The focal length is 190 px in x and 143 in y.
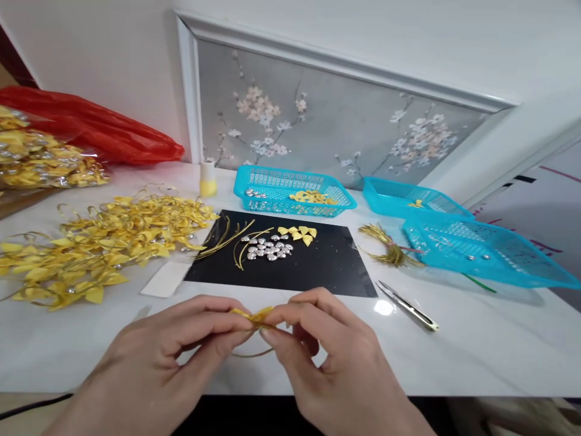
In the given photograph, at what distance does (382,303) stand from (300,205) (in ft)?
1.003

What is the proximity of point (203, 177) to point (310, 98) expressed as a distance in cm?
36.1

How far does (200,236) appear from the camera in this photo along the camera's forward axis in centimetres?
33.1

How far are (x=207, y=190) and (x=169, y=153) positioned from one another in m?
0.194

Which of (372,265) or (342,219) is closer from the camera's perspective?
(372,265)

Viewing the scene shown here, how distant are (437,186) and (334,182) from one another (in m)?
0.411

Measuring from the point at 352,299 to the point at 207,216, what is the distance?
0.318 metres

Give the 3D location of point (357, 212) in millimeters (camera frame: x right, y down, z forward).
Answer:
(187, -22, 550)

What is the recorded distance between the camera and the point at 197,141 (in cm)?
52.8

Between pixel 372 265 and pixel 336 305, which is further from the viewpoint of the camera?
pixel 372 265

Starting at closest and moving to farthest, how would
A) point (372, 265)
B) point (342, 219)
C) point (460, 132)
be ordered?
point (372, 265)
point (342, 219)
point (460, 132)

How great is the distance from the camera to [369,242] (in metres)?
0.430

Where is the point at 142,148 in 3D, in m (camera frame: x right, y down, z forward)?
(-0.329, -0.204, 0.410)

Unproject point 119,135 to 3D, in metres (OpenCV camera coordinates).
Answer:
(-0.361, -0.231, 0.388)

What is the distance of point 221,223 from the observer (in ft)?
1.220

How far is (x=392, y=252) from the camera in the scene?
16.03 inches

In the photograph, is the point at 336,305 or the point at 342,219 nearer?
the point at 336,305

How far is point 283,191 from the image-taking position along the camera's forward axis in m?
0.542

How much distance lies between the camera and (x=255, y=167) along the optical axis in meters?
0.519

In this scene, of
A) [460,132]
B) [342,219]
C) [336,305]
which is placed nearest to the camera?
[336,305]

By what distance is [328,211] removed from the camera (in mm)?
497

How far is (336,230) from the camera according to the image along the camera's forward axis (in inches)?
17.62

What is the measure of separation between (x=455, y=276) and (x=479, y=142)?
1.667ft
